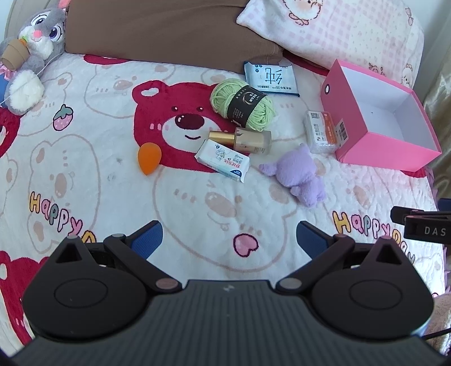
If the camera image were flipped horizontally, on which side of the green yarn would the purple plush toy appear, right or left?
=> Left
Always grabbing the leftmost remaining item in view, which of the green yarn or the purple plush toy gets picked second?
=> The purple plush toy
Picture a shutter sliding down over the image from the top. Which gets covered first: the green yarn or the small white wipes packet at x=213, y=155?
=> The green yarn
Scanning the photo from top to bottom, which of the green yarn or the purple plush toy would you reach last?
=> The purple plush toy
